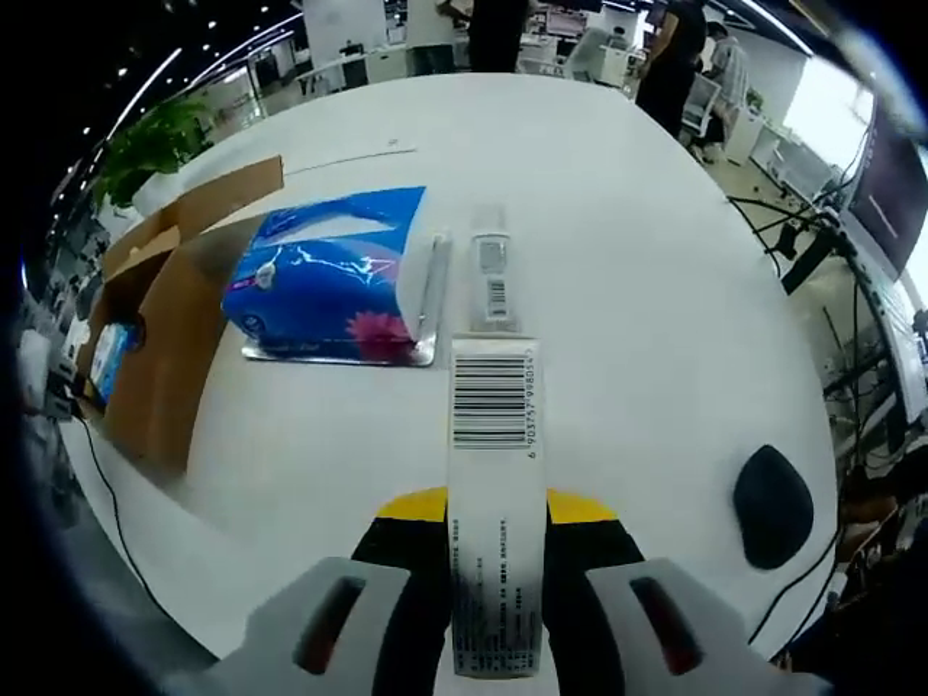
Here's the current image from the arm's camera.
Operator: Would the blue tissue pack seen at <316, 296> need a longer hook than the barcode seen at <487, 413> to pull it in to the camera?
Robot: Yes
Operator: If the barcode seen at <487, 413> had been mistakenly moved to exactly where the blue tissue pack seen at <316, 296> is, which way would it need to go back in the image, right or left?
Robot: Right
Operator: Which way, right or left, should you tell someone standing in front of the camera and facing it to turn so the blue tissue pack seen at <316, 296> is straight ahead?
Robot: Right
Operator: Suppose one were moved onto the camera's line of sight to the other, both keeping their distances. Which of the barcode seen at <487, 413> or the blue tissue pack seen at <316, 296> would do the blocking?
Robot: The barcode
